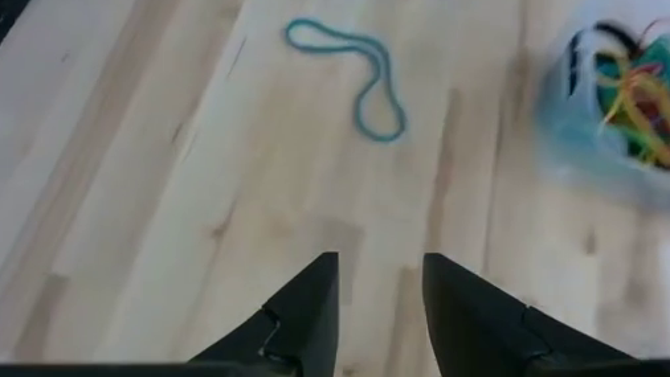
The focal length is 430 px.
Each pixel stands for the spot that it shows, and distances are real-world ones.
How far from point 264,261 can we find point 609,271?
9.95 inches

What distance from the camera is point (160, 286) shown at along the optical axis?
0.860ft

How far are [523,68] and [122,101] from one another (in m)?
0.318

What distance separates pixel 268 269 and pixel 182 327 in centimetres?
6.1

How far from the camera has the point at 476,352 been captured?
75mm

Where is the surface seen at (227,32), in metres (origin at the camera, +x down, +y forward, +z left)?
(-0.119, 0.336, 0.082)

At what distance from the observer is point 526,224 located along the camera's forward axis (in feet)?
1.030

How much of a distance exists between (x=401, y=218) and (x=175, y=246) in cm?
15.1

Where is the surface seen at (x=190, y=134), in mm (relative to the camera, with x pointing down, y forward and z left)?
(-37, 301, 100)

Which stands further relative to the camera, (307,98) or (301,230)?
(307,98)

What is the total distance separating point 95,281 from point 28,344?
0.046 meters

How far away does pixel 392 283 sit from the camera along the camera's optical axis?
0.283 m

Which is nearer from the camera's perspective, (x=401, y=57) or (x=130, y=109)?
(x=130, y=109)

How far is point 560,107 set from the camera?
0.318 m

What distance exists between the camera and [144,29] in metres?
0.326

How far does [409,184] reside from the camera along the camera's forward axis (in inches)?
12.27

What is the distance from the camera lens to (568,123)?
1.037ft

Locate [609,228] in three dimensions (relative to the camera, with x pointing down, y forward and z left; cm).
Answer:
(3.1, 32.3, -21.3)

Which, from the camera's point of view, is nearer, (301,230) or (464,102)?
(301,230)

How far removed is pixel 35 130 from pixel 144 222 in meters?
0.097

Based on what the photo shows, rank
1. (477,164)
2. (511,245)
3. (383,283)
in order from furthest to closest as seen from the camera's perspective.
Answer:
1. (477,164)
2. (511,245)
3. (383,283)

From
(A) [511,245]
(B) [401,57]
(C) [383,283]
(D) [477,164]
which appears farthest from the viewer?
(B) [401,57]

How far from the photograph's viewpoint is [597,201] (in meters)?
0.330
